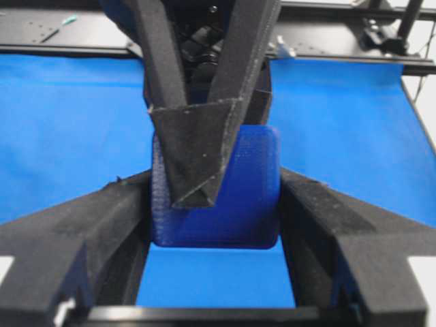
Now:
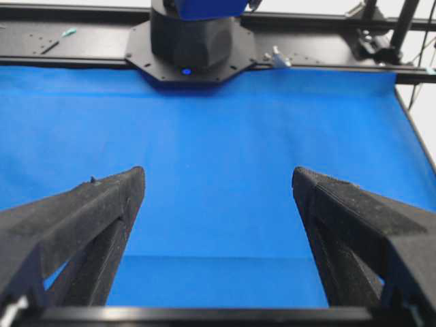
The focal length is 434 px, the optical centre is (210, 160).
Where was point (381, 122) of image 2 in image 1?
[387, 115]
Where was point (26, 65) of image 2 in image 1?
[25, 54]
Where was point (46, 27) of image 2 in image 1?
[46, 15]
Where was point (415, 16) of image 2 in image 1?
[423, 6]
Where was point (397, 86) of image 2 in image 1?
[403, 78]
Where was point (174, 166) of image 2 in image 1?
hidden
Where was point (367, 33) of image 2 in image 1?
[373, 23]
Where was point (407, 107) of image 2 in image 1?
[413, 99]
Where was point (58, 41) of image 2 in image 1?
[58, 30]
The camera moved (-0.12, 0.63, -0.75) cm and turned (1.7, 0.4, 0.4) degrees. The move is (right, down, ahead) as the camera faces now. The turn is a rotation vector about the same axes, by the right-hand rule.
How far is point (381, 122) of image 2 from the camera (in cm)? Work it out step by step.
In image 1: (387, 115)
Lens distortion: small
Without the rotation = (387, 115) rotated by (-1.7, -0.4, -0.4) degrees = (383, 127)
Disparity in y = 127 - 122 = 5 px, too small to triangulate
Estimated depth: about 58.7 cm
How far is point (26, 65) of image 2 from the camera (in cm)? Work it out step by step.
In image 1: (25, 54)
Lens distortion: small
Without the rotation = (25, 54) rotated by (-1.7, -0.4, -0.4) degrees = (22, 69)
Disparity in x = 22 - 26 = -4 px, too small to triangulate
Estimated depth: about 62.6 cm
